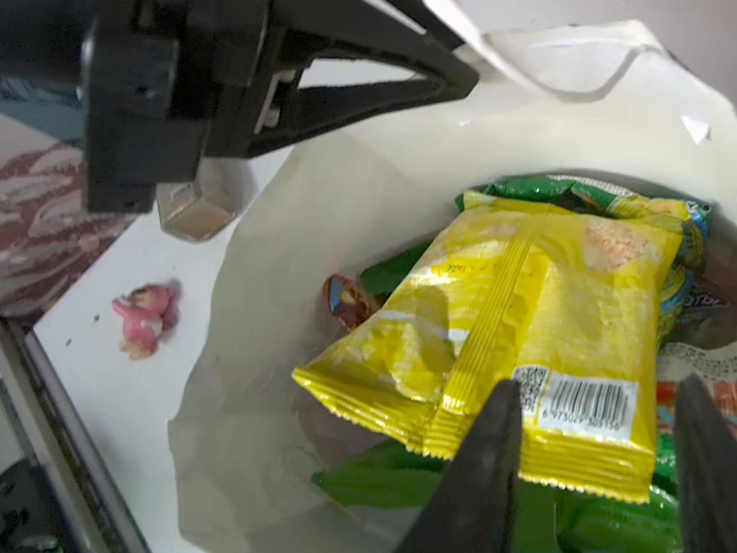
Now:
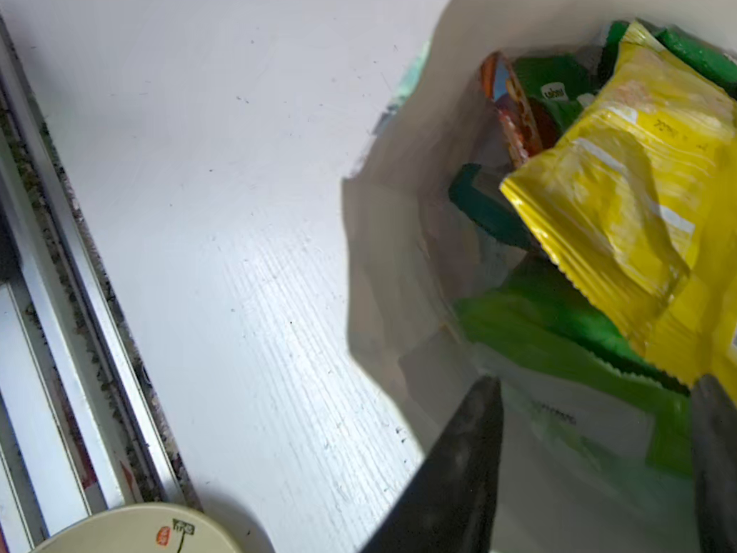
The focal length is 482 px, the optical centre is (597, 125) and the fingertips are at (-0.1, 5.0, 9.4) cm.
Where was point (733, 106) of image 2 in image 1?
[527, 220]
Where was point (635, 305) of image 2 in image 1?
[411, 416]
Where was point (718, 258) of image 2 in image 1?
[483, 349]
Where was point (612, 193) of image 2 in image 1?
[398, 340]
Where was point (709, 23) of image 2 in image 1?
[524, 162]
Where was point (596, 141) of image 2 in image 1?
[392, 307]
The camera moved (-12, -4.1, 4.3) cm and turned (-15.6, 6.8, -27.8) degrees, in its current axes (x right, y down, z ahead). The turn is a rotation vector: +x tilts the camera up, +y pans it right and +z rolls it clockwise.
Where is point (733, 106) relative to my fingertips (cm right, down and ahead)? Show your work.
In image 1: (527, 220)
Lens distortion: small
Without the rotation = (527, 220) rotated by (15.6, -6.8, 27.8) degrees = (464, 35)
Disparity in x = 464 - 733 = -269 px
Pixels from centre = 464 - 597 = -133 px
Depth = (focal length * move right - pixels from centre * move ahead) / disparity = (482 * (-12) - (-133) * 4.3) / (-269) = (-5784 - (-571.9)) / (-269) = -5212.1 / (-269) = 19.4 cm
Right of the camera = (x - centre x) * depth / focal length = (733 - 597) * 19.4 / 482 = 5.5 cm
Down from the camera = (y - centre y) * depth / focal length = (106 - 125) * 19.4 / 482 = -0.8 cm
Offset = (right, down, depth) - fingertips = (5.5, -0.8, 19.4) - (-0.1, 5.0, 9.4) = (5.6, -5.8, 10.0) cm
Between the fingers? no
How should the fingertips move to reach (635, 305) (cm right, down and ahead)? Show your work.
In image 1: (411, 416)
Lens distortion: small
Without the rotation = (411, 416) rotated by (15.6, -6.8, 27.8) degrees = (281, 151)
Disparity in x = 281 - 635 = -354 px
Pixels from centre = 281 - 597 = -316 px
Depth = (focal length * move right - pixels from centre * move ahead) / disparity = (482 * (-12) - (-316) * 4.3) / (-354) = (-5784 - (-1358.8)) / (-354) = -4425.2 / (-354) = 12.5 cm
Right of the camera: about 1.0 cm
Down from the camera: about 4.4 cm
Offset = (right, down, depth) - fingertips = (1.0, 4.4, 12.5) - (-0.1, 5.0, 9.4) = (1.1, -0.6, 3.1) cm
Between the fingers? no
